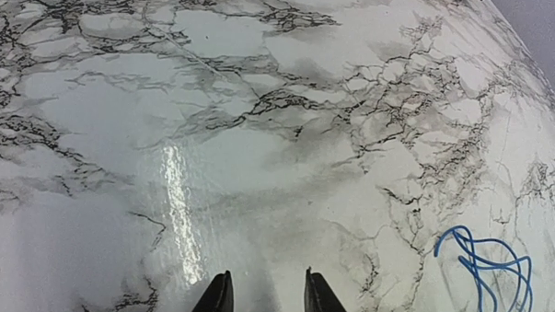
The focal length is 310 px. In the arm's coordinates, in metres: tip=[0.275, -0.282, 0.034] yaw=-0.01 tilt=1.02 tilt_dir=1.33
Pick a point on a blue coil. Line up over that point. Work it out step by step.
Blue coil: pixel (474, 262)
Spot straight below the gripper: (247, 289)
Error right in the image ≈ 0.151 m
Error up in the image ≈ 0.002 m
Image right, in the arm's axes = (cos(yaw), sin(yaw)) = (cos(-0.01), sin(-0.01)) = (1.000, -0.010)
Image up, in the arm's axes = (-sin(yaw), cos(yaw)) = (0.010, 1.000)
Move = error right × image right + error up × image up = 0.151 × (1.000, -0.010) + 0.002 × (0.010, 1.000) = (0.151, 0.000) m
New position = tip + move = (0.275, -0.282) + (0.151, 0.000) = (0.426, -0.282) m
Distance to move = √(0.151² + 0.000²) = 0.151 m
Lined up already (within 0.02 m)? 0.151 ≥ 0.02, so no
